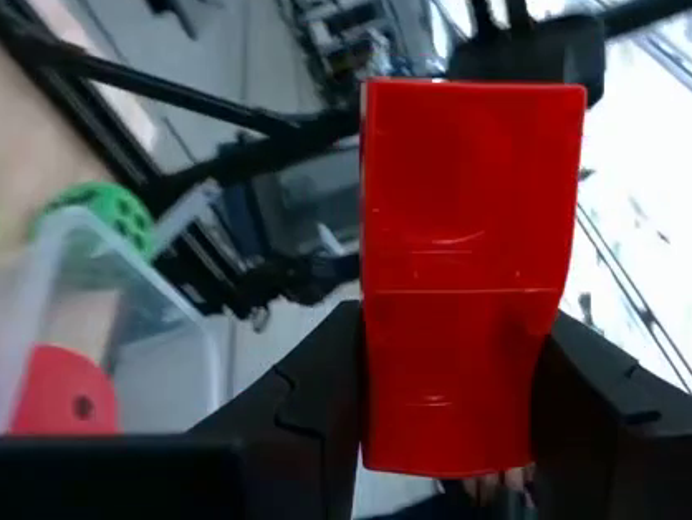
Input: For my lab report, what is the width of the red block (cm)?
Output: 3.1 centimetres
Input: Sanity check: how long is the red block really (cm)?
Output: 6.4 centimetres
